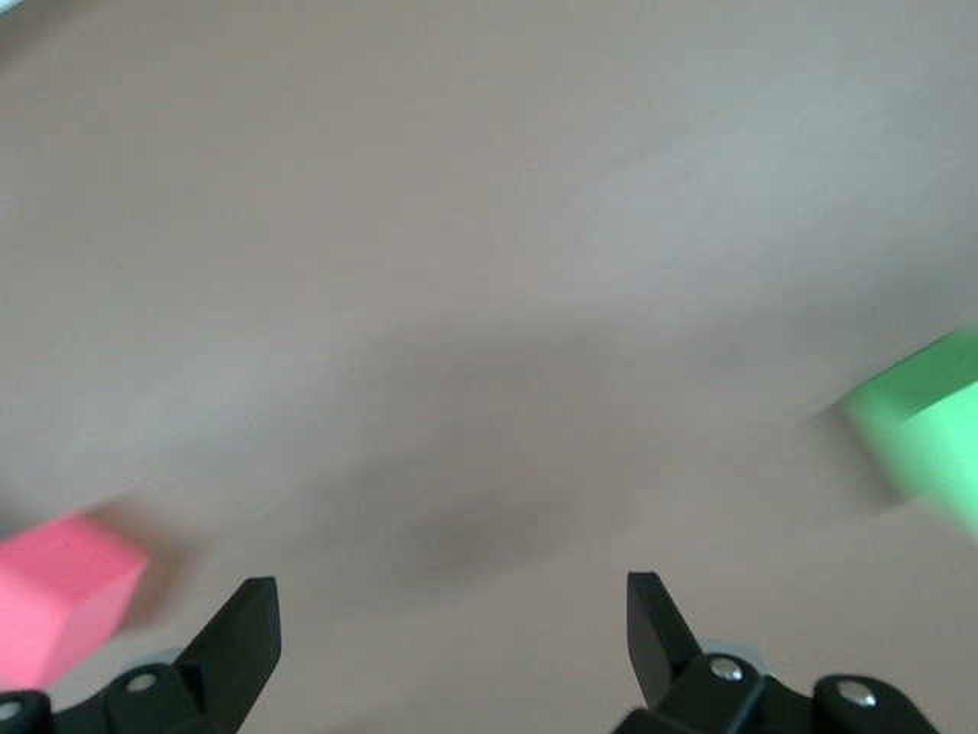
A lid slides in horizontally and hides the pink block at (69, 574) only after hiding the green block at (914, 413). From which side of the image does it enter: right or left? right
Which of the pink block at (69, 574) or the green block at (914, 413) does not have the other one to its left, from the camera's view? the pink block
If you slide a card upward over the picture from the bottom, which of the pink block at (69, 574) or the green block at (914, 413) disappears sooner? the pink block
